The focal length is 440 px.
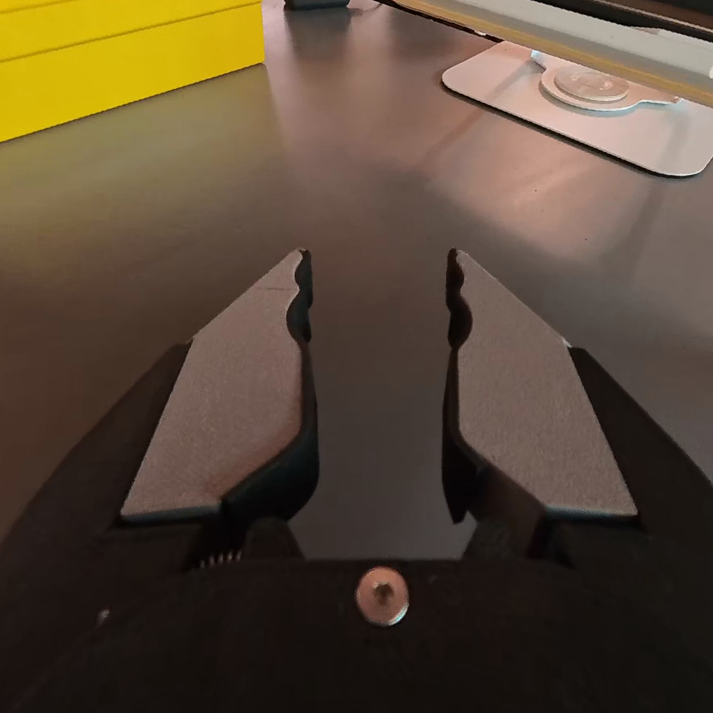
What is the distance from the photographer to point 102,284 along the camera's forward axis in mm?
238

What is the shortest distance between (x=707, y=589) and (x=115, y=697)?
6.7cm

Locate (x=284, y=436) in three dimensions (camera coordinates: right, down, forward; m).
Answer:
(-0.012, 0.012, 0.077)

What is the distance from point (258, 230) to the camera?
0.260 meters

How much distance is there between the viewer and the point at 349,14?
45.4cm

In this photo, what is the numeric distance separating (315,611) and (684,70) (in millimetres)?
285

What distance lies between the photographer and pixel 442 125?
0.324 meters

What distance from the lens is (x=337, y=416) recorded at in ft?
0.640

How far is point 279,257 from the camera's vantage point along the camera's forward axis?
0.810ft

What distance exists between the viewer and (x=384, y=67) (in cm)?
38.0

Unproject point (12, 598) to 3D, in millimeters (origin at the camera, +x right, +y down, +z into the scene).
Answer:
(-41, 28, 60)

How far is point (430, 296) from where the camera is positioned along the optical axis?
0.230 meters

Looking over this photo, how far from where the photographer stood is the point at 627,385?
0.200 meters

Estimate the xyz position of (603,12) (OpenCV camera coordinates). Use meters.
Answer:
(0.142, -0.197, 0.218)
